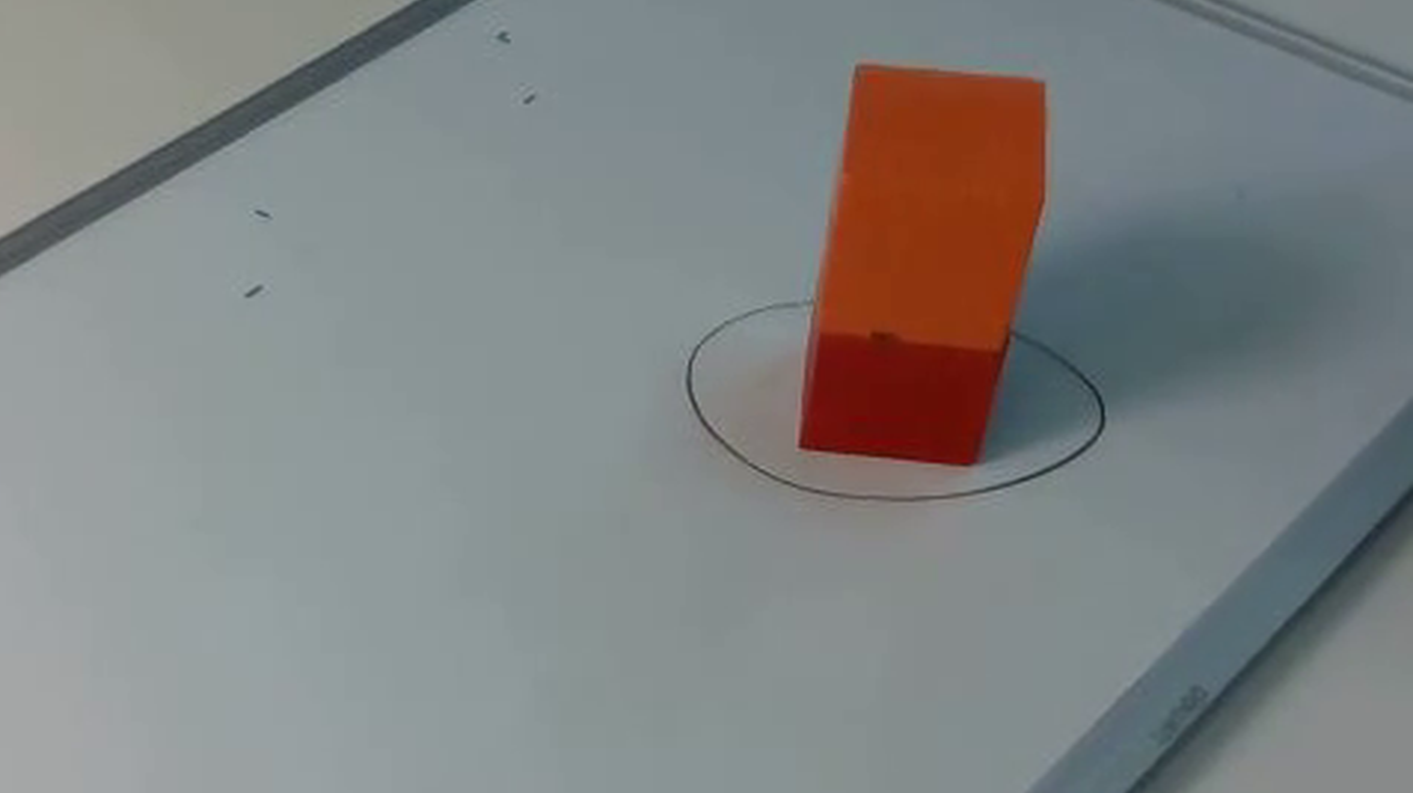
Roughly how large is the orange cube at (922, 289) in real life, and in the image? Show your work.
Physical size ≈ 10.7 cm
Endpoints: (894, 457), (959, 76)
Size in the image = √((959 - 894)² + (457 - 76)²) = 387 px
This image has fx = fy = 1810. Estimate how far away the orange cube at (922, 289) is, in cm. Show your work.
Depth = focal length × physical size / size in the image = 1810 × 10.7 / 387 = 50.0 cm
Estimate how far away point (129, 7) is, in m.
0.733
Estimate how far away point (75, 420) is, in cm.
56.4
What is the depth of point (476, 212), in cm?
62.1
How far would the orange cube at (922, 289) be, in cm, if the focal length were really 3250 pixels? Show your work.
Depth = focal length × physical size / size in the image = 3250 × 10.7 / 387 = 89.9 cm
